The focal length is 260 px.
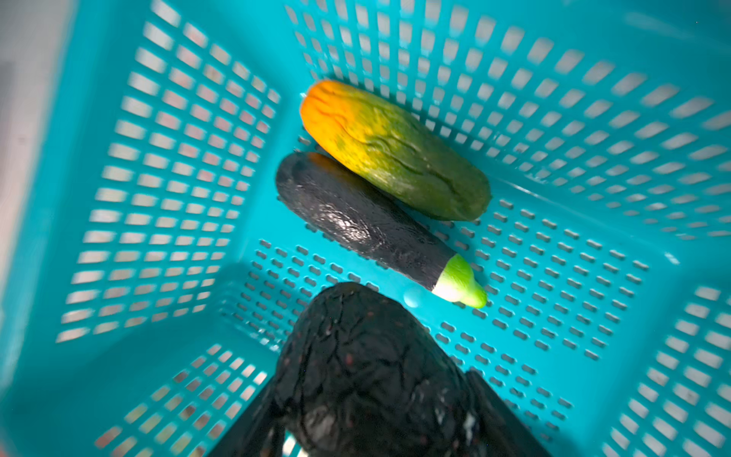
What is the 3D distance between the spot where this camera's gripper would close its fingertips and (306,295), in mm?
121

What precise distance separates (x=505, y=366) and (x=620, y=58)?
0.17 metres

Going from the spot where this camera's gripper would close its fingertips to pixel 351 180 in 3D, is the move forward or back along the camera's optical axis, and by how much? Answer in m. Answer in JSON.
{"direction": "forward", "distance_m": 0.067}

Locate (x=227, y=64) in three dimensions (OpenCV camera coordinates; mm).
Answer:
(-83, -94, 148)

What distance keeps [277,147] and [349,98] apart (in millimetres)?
79

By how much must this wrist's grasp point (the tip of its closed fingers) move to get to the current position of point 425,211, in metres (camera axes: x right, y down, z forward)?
(0.033, -0.066, 0.057)

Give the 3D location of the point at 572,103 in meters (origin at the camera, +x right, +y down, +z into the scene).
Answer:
(0.083, -0.053, 0.106)

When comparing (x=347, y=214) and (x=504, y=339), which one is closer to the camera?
(x=347, y=214)

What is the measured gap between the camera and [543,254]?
0.18 metres

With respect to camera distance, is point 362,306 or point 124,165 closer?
point 362,306

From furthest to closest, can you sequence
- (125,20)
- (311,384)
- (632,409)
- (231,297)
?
(231,297)
(632,409)
(125,20)
(311,384)

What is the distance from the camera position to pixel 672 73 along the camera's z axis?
0.265ft

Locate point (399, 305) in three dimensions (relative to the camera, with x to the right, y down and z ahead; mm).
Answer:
(9, 20, 83)

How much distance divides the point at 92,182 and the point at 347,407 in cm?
15.1

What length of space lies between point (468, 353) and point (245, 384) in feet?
0.54

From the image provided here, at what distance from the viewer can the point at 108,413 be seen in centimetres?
14.1

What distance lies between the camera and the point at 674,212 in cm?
13.3

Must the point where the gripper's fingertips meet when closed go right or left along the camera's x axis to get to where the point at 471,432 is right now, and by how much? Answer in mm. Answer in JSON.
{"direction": "right", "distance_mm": 26}

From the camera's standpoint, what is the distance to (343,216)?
159 millimetres

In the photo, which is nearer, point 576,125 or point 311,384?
point 311,384

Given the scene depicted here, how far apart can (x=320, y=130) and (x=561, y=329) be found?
200 millimetres

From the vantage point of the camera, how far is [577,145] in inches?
4.92

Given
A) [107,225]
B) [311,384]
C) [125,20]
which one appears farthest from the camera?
[107,225]

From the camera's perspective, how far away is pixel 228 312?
0.708 ft

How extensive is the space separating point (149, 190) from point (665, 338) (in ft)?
1.02

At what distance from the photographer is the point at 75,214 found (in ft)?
0.39

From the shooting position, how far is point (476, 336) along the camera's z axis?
18.5 cm
